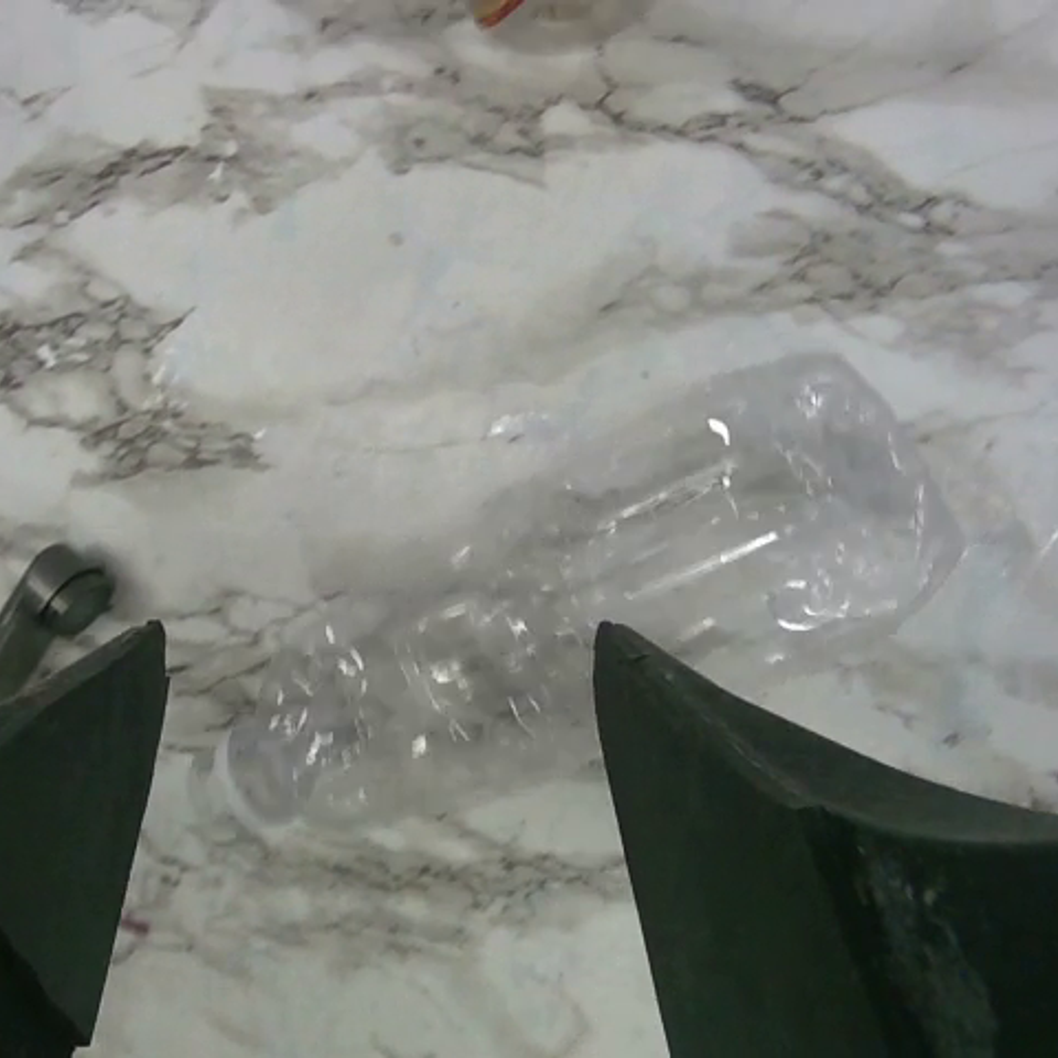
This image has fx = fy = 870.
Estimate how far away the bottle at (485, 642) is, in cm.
26.5
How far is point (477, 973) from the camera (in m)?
0.272
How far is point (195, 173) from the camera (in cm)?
28.2
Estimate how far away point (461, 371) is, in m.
0.262
